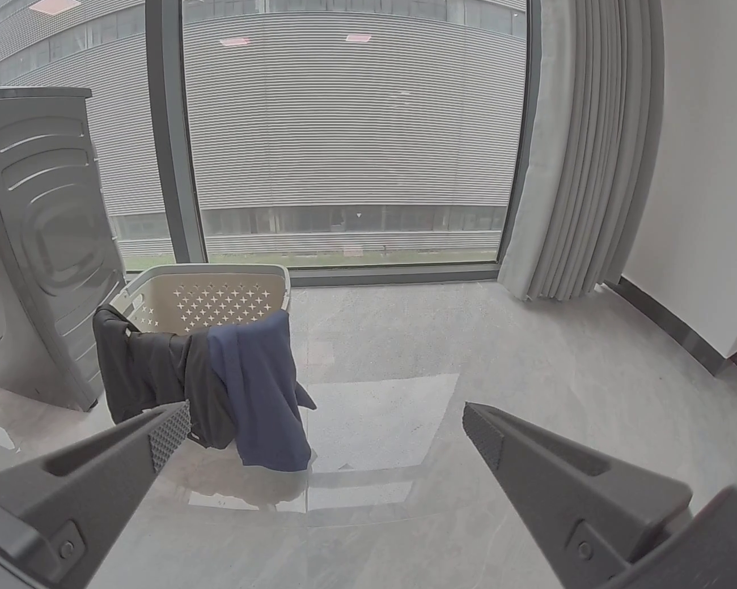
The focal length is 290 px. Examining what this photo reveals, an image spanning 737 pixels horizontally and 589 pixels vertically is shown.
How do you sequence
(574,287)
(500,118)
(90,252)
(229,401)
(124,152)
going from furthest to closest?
(574,287) > (500,118) > (124,152) > (90,252) > (229,401)

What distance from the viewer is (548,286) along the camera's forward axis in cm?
122.0

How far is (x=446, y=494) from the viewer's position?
58.2 cm

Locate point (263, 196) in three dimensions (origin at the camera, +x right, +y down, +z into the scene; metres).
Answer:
(-0.420, -0.396, 1.101)

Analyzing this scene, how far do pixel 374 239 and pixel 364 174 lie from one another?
293 millimetres

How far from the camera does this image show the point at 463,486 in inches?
23.48

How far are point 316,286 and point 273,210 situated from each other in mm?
379

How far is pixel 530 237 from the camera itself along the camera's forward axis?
1.121 metres

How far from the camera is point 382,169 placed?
1141 mm

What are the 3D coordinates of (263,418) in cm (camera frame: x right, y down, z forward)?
(-18.2, 22.8, 49.3)

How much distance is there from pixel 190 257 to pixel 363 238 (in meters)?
0.741

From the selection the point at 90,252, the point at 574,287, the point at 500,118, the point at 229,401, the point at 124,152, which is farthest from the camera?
the point at 574,287

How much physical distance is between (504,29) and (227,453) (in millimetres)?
1755

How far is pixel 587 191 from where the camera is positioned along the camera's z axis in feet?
3.296

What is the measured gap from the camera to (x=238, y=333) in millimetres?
449

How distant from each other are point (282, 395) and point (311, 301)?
689 mm

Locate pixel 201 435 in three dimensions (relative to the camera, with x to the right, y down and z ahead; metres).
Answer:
(-0.323, 0.296, 0.509)

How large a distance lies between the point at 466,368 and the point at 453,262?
0.673 m

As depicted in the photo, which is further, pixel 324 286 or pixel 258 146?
pixel 324 286

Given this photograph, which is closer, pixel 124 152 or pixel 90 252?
pixel 90 252

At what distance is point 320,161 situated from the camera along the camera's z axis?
1.072m

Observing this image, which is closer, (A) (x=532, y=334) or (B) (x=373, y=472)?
(B) (x=373, y=472)

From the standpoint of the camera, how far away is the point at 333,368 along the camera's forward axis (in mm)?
878
